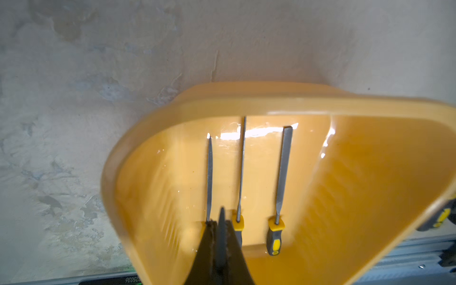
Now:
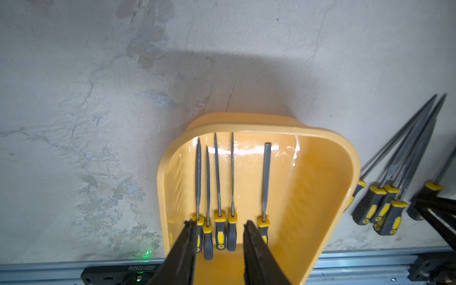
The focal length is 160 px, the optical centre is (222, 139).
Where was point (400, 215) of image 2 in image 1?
[448, 207]
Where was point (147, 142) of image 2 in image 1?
[108, 151]
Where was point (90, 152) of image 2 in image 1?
[36, 170]
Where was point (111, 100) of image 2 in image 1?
[36, 98]
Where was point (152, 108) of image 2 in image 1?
[101, 104]
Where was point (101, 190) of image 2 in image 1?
[68, 210]
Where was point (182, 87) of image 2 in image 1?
[138, 67]
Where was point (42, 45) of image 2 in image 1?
out of view
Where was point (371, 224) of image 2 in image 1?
hidden
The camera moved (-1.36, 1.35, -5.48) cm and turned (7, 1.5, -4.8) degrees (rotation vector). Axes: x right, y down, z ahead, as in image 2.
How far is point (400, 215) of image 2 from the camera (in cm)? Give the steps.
In image 1: (448, 207)
Lens distortion: small
Corrected for the turn = (448, 207) rotated by (-7, -1.5, 4.8) degrees = (443, 248)
Disparity in x = 443 - 400 = 43 px
Pixels from centre = 443 - 222 = 221 px
Depth = (focal length * move right - pixels from centre * move ahead) / disparity = (160 * (-1.36) - 221 * (-5.48)) / 43 = (-217.6 - (-1211.08)) / 43 = 993.48 / 43 = 23.1 cm
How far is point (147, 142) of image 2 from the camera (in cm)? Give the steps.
In image 1: (108, 151)
Lens distortion: small
Corrected for the turn = (108, 151) rotated by (-7, -1.5, 4.8) degrees = (99, 161)
Disparity in x = 99 - 147 = -48 px
Pixels from centre = 99 - 222 = -123 px
Depth = (focal length * move right - pixels from centre * move ahead) / disparity = (160 * (-1.36) - (-123) * (-5.48)) / (-48) = (-217.6 - 674.04) / (-48) = -891.64 / (-48) = 18.6 cm
